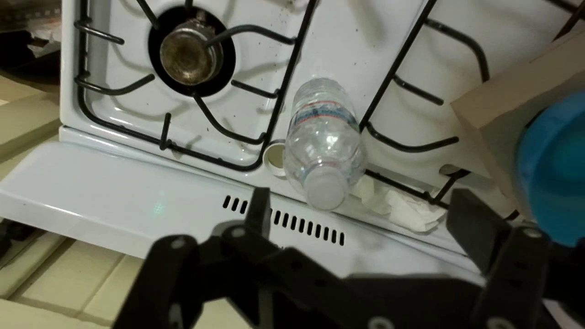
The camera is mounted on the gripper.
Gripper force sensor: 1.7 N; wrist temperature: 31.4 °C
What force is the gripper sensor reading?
The gripper force sensor reads 1.7 N.
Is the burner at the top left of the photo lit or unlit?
The burner is unlit, as no flame can be seen.
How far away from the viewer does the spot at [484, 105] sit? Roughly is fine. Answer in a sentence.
The distance from the camera to the spot at [484, 105] is 287 millimeters.
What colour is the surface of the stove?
The stove's surface is white.
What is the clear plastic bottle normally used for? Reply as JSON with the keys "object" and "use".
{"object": "plastic bottle", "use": "holding drinks such as water"}
